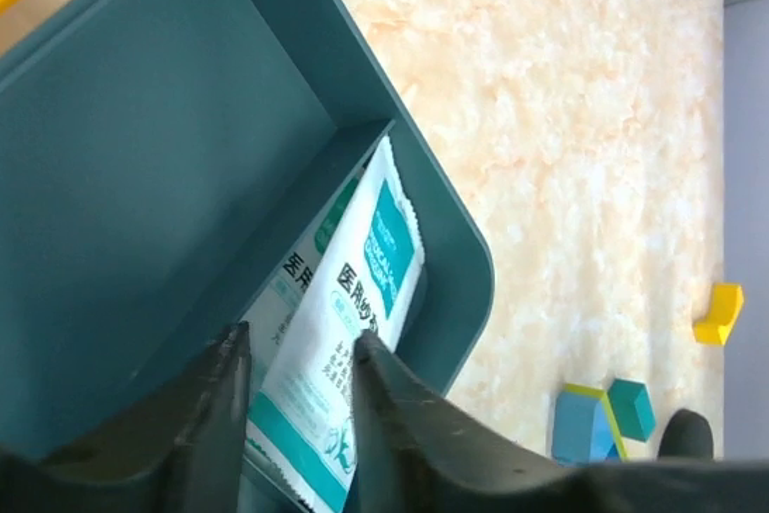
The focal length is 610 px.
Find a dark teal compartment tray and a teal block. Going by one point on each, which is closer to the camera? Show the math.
Dark teal compartment tray: at (3, 283), depth ≈ 14.0 cm
Teal block: at (627, 392), depth ≈ 53.2 cm
Compare the depths: 14.0 < 53.2
Closer to the camera: dark teal compartment tray
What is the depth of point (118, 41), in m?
0.15
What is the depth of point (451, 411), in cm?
9.3
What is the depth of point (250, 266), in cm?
16.9
